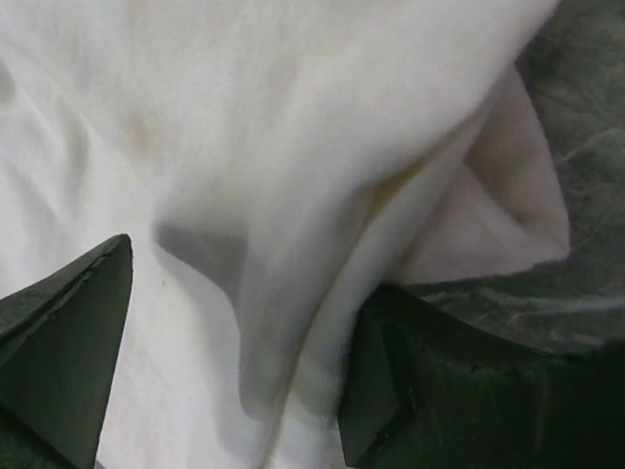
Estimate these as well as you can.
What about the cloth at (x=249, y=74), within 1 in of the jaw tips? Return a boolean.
False

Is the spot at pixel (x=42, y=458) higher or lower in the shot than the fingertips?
Lower

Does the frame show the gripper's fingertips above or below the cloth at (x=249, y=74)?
Below

